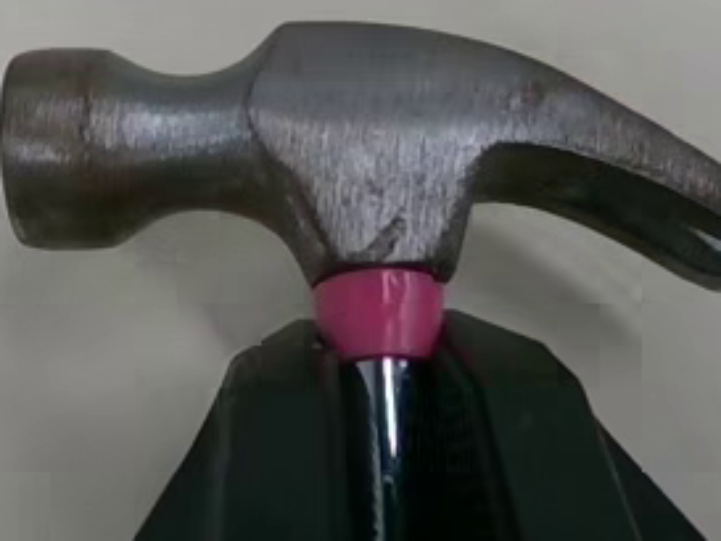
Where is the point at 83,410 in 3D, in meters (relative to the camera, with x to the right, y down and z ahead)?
(-0.030, 0.015, 0.112)

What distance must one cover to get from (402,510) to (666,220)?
0.127ft

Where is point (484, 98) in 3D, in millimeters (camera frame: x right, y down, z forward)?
(11, -16, 94)

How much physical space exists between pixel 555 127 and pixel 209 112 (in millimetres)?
31

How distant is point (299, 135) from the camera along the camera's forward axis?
92 mm

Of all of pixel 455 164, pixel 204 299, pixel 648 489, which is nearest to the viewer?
pixel 648 489

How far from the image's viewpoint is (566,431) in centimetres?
7.3

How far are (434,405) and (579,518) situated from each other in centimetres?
2.3

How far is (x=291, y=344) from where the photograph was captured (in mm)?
91

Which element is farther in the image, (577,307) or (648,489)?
(577,307)

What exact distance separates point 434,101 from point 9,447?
2.34 inches

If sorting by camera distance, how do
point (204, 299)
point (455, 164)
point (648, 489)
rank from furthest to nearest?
point (204, 299) → point (455, 164) → point (648, 489)

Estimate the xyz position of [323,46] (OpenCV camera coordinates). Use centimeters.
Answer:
(-0.4, -2.1, 9.6)

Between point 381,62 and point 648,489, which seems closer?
point 648,489

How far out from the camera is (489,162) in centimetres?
9.5

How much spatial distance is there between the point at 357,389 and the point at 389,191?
18 millimetres

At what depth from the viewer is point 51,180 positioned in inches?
3.66

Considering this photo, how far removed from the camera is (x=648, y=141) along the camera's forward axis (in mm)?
96

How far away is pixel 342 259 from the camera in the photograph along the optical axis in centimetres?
9.1

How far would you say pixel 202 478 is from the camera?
0.073 metres

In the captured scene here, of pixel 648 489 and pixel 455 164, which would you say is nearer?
pixel 648 489

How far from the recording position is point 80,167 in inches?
3.65
